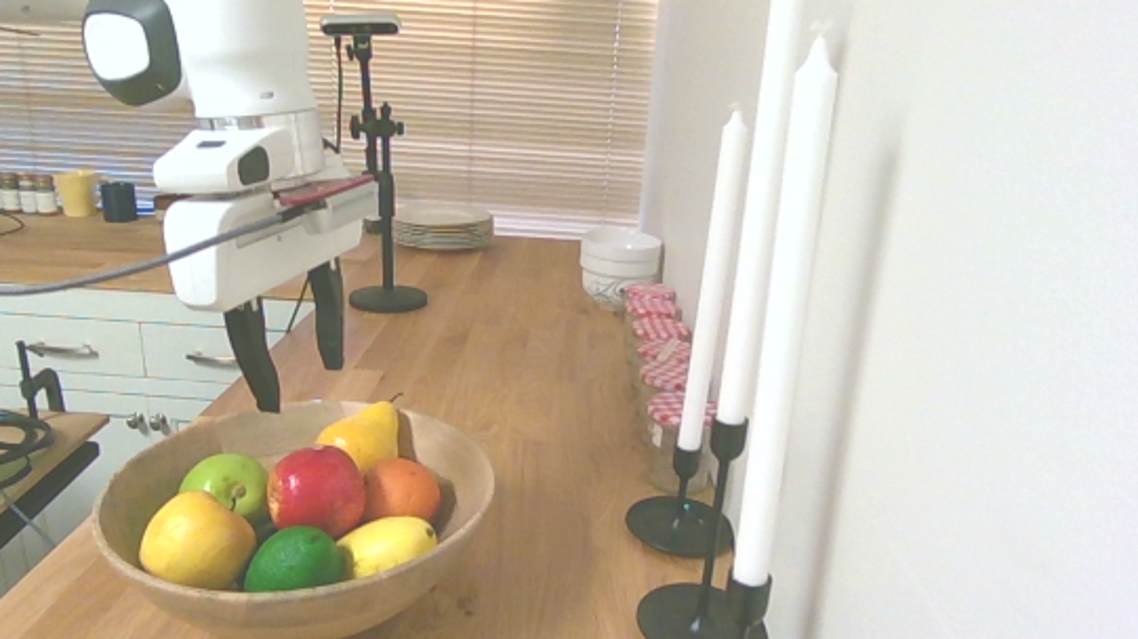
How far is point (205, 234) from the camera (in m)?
0.54
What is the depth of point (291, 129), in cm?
57.8
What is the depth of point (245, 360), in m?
0.62
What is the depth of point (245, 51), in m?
0.55
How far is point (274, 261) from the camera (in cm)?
60.5
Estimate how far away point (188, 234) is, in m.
0.54
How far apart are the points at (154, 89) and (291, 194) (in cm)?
11.7
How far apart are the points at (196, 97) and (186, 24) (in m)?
0.05
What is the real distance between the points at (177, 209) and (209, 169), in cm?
3.8
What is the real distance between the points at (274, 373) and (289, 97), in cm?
20.2
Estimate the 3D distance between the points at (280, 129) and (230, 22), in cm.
7.4
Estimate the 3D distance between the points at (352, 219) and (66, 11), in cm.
31.4
